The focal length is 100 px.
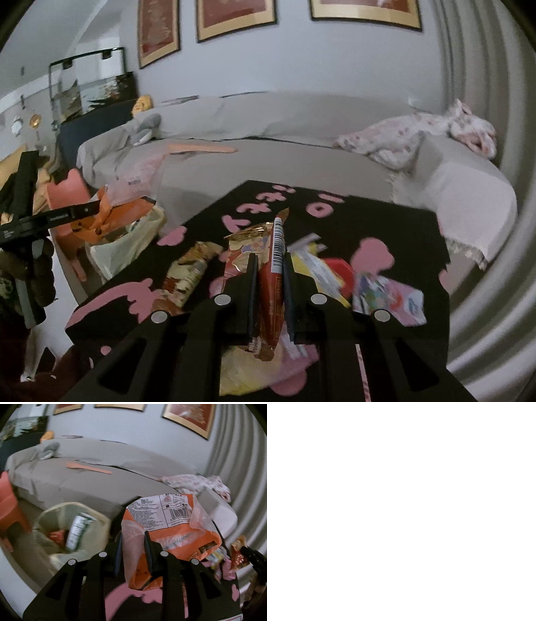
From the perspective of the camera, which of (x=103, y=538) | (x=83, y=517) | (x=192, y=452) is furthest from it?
(x=192, y=452)

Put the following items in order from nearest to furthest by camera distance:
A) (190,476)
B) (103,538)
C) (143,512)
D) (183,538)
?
(183,538)
(143,512)
(103,538)
(190,476)

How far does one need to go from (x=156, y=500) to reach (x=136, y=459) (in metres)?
0.976

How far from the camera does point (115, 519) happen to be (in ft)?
1.878

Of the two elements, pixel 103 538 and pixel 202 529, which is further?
pixel 103 538

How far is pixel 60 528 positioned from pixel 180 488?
0.993 m

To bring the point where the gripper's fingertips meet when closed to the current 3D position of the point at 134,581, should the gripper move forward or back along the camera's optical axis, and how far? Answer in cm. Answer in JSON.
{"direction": "back", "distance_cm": 4.6}

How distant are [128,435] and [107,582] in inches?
54.23

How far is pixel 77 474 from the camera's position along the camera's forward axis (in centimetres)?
68.1

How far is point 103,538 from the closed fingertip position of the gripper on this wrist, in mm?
166

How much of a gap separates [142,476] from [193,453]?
2.677ft

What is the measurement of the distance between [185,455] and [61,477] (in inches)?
54.33

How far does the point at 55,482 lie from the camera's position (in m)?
0.557

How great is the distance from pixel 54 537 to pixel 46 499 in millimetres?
581

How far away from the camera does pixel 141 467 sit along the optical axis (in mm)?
1003

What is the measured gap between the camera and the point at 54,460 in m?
0.801

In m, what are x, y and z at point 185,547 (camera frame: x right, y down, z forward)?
(0.064, 0.046, 0.107)

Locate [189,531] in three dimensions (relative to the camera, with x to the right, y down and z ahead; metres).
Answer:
(0.073, 0.027, 0.114)

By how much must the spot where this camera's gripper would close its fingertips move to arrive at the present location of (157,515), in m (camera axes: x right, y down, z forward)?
(0.033, -0.028, 0.005)

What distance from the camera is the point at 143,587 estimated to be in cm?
8.1

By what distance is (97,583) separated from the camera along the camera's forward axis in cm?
4.6

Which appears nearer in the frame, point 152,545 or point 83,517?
point 152,545

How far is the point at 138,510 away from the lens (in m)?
0.146

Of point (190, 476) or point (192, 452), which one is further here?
point (192, 452)

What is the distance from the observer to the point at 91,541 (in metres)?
0.233

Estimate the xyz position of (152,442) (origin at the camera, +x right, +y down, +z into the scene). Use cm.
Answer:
(24.4, -83.0, 104.4)

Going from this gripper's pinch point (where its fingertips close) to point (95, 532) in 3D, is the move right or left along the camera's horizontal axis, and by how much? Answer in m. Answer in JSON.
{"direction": "left", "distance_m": 0.101}
